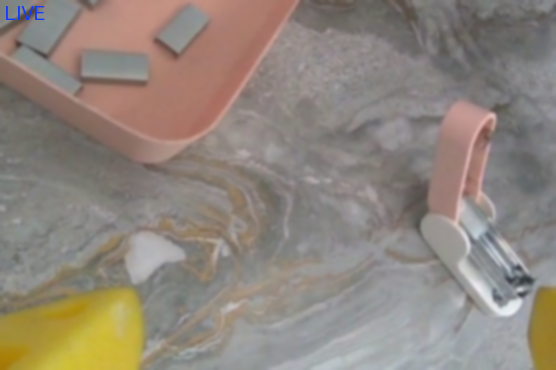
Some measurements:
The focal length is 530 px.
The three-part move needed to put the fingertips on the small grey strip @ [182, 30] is 2.7 inches to the left, 0.3 inches up and 6.3 inches forward.
